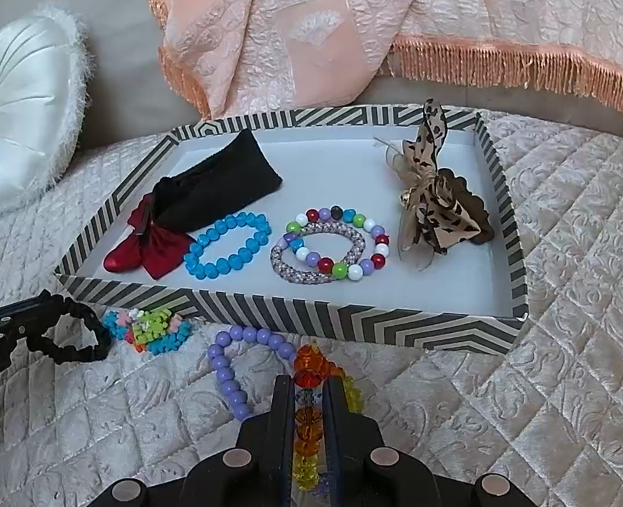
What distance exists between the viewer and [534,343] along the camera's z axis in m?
0.169

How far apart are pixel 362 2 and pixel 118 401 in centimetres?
42.6

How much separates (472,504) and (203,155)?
0.398 metres

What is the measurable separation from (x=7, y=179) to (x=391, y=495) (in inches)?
25.59

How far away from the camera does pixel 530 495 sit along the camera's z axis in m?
0.113

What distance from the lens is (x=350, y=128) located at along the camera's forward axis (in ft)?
1.104

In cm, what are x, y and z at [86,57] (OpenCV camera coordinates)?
(-34.9, -32.7, 42.6)

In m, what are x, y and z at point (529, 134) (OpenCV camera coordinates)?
(0.236, -0.137, 0.324)

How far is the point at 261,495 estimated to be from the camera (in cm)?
6.1

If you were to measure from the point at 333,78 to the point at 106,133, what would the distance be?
44.9 centimetres

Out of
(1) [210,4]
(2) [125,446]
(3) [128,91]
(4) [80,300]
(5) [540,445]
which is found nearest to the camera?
(5) [540,445]

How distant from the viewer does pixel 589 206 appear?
9.26 inches

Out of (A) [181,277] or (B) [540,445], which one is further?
(A) [181,277]

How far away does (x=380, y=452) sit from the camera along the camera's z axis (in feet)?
0.232

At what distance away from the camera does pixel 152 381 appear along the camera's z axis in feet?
0.635

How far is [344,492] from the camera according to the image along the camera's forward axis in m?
0.063

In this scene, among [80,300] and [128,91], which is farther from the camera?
[128,91]

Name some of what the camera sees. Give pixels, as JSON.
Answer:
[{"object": "quilt", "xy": [617, 349]}]
